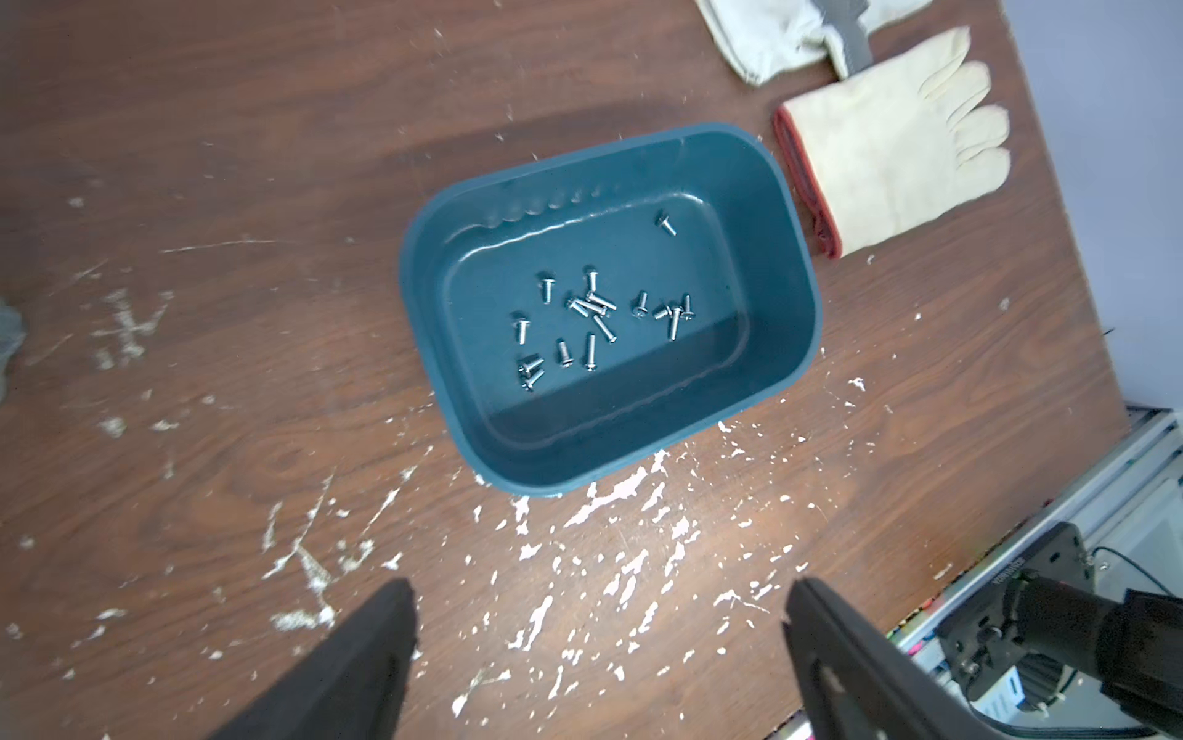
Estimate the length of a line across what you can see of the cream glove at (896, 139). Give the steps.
Physical span ≈ 13.4 cm
Edge pixels: (866, 70), (932, 219)
Span in pixels = √((932 − 866)² + (219 − 70)²) = 163 px
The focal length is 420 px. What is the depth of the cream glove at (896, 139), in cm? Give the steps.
Depth = focal length × physical span / span in pixels = 420 × 13.4 / 163 = 34.5 cm
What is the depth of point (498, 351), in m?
0.279
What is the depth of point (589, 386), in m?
0.296
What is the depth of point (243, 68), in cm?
24.9
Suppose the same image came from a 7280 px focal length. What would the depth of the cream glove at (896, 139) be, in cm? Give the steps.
Depth = focal length × physical span / span in pixels = 7280 × 13.4 / 163 = 598.5 cm
